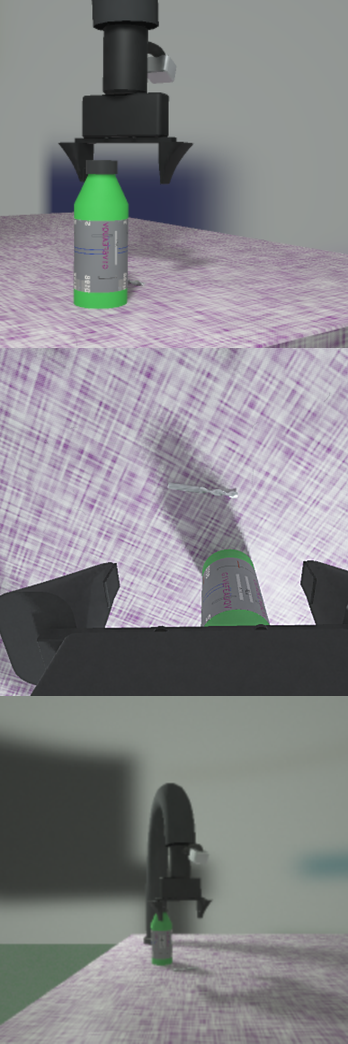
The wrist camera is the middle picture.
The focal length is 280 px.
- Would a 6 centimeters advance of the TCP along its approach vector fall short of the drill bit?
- yes
